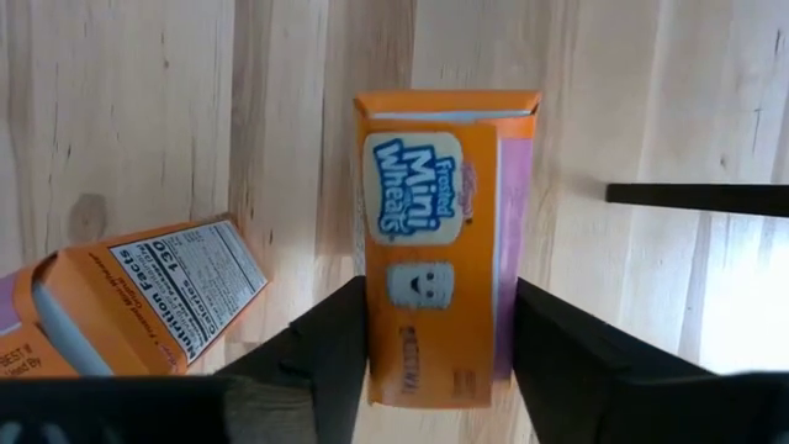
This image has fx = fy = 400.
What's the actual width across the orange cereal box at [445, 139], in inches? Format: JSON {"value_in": 1.4}
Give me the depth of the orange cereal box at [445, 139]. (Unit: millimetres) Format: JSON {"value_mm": 83}
